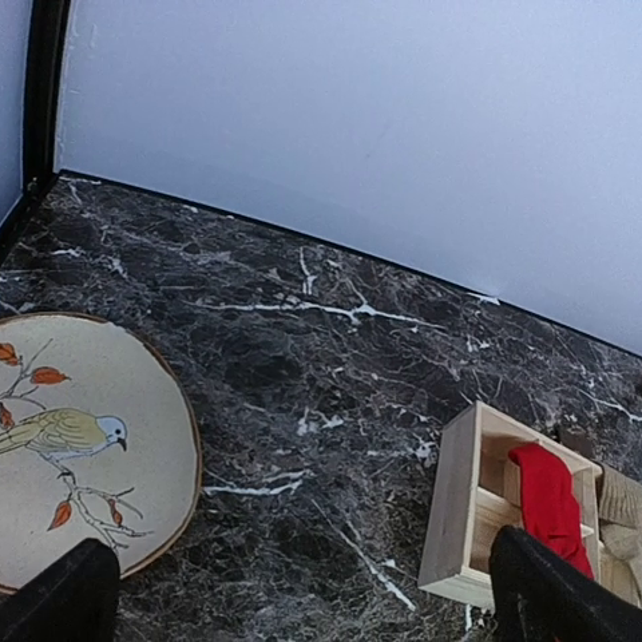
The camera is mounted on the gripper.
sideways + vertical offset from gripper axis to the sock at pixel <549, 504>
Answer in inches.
8.0 inches right / 6.9 inches down.
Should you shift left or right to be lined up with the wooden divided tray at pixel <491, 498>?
Right.
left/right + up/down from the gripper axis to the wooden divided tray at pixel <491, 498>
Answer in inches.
6.1 inches right / 7.0 inches down.
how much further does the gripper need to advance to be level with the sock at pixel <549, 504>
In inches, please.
6.5 inches.
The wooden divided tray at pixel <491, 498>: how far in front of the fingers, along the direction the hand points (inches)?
7.1 inches.
